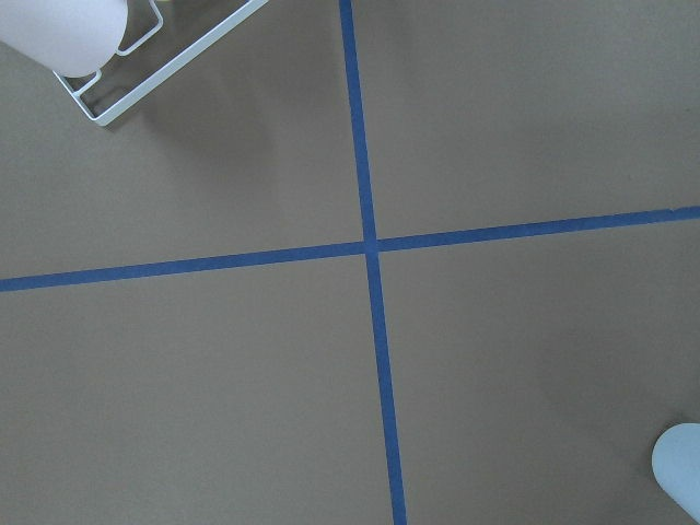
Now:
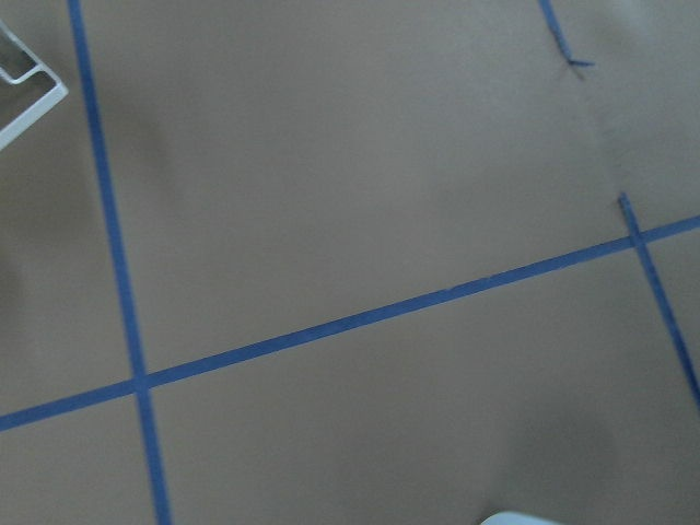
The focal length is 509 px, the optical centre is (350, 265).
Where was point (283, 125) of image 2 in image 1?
[532, 16]
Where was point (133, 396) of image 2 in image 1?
[364, 256]
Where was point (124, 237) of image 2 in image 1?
[367, 110]
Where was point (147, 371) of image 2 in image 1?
[376, 236]
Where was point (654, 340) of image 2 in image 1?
out of view
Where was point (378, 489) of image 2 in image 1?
[574, 380]
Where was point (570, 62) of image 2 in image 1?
out of view
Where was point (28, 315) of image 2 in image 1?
[278, 170]
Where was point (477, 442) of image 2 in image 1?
[676, 356]
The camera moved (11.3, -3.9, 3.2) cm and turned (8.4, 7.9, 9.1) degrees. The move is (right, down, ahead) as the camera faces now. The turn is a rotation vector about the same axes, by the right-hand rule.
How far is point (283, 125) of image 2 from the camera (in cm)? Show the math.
In image 1: (532, 16)
Lens distortion: small
Without the rotation = (532, 16) rotated by (-8.4, -7.9, -9.1) degrees = (416, 91)
Shift in x = 416 − 283 = 133 px
Pixels from centre = 416 − 350 = 66 px
Depth = (focal length × move right − pixels from centre × move ahead) ÷ shift = (509 × 11.3 − 66 × 3.2) ÷ 133 = (5751.7 − 211.2) ÷ 133 = 5540.5 ÷ 133 = 41.7 cm
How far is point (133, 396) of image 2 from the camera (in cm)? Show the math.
In image 1: (364, 256)
Lens distortion: small
Without the rotation = (364, 256) rotated by (-8.4, -7.9, -9.1) degrees = (298, 334)
Shift in x = 298 − 133 = 165 px
Pixels from centre = 298 − 350 = -52 px
Depth = (focal length × move right − pixels from centre × move ahead) ÷ shift = (509 × 11.3 − (-52) × 3.2) ÷ 165 = (5751.7 − (-166.4)) ÷ 165 = 5918.1 ÷ 165 = 35.9 cm
